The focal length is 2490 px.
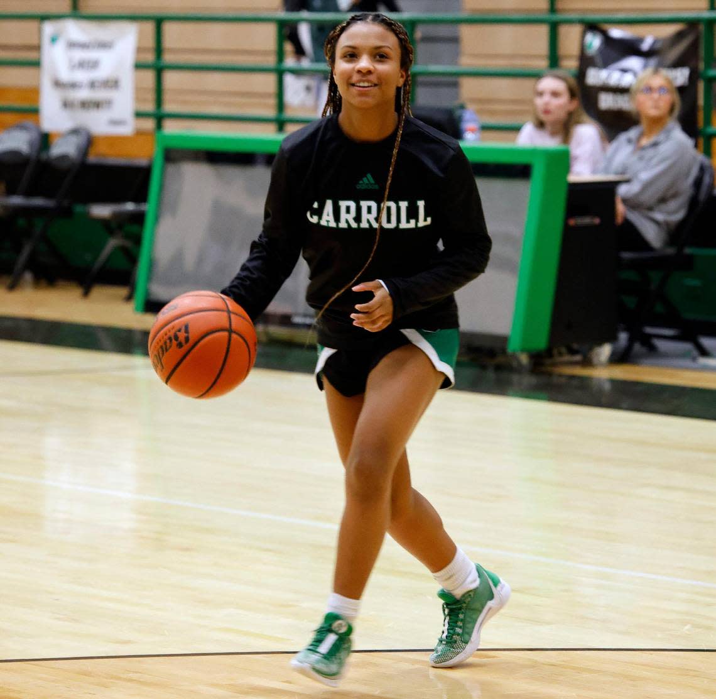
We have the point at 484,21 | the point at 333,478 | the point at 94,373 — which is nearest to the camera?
the point at 333,478

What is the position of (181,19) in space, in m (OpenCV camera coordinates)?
(-1.40, -2.60, 19.70)

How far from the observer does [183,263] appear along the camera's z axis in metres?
16.5

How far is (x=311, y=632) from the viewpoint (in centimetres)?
692

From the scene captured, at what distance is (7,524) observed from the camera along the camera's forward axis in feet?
29.1

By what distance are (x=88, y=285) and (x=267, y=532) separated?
11383 mm

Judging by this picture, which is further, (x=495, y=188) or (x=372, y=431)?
(x=495, y=188)

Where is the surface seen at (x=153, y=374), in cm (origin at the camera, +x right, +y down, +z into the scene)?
(-119, 15, 1453)

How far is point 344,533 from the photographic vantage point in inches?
236

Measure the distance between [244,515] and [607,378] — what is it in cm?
550

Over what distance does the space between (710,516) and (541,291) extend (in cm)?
513

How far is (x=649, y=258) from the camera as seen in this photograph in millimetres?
15082

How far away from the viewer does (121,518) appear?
29.7 feet

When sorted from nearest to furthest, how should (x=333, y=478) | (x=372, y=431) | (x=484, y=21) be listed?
(x=372, y=431) < (x=333, y=478) < (x=484, y=21)

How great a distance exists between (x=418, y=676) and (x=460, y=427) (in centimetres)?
580

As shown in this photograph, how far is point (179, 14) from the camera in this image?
20.5m

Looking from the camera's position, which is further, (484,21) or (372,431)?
(484,21)

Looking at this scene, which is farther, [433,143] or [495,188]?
[495,188]

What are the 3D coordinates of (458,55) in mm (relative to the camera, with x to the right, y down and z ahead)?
(990, -2883, 24499)

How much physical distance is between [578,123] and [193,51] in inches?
465

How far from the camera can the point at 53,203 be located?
20.2 m

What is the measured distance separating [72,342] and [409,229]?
10.1 meters

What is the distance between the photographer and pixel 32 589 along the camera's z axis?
755 centimetres
